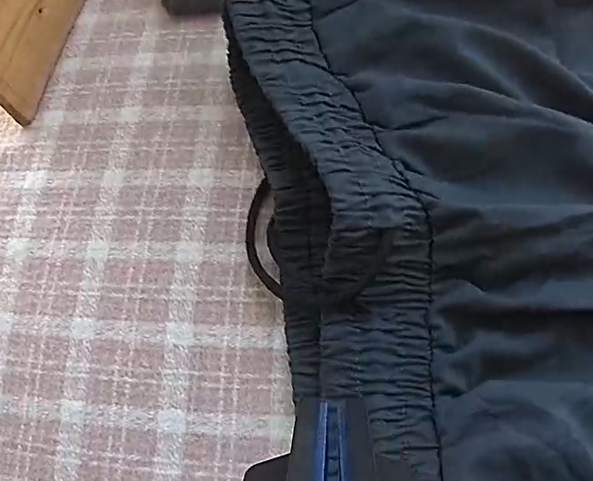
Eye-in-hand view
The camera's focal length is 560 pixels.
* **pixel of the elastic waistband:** <369, 306>
